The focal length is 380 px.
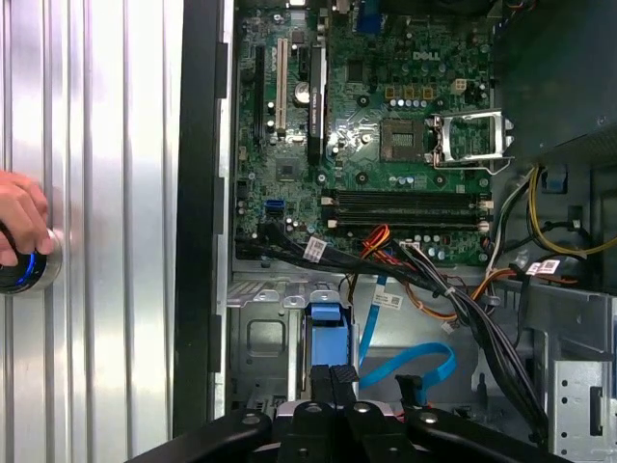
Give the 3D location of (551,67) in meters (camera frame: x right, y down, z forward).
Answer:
(0.190, -0.131, 0.293)

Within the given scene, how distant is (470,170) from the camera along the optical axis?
0.36m

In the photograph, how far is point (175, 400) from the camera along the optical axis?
203mm

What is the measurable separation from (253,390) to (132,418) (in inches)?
4.94

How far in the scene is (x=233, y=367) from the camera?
0.37 m

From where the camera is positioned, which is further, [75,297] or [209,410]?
[75,297]

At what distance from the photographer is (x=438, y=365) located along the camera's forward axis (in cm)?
37.8

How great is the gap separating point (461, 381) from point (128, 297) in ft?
1.12

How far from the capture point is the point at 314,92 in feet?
0.97

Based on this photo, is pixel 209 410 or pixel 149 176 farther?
pixel 149 176

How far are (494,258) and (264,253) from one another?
21.4 centimetres

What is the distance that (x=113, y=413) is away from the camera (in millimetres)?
377

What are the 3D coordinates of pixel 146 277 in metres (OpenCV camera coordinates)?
(-0.159, 0.041, 0.379)

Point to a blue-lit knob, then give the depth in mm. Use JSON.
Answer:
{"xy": [24, 271], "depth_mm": 347}

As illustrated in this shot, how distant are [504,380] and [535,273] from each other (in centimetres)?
8.8

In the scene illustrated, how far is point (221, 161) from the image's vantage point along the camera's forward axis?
213 mm

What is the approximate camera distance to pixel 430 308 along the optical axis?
1.236 feet

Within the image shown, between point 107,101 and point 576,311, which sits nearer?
point 576,311
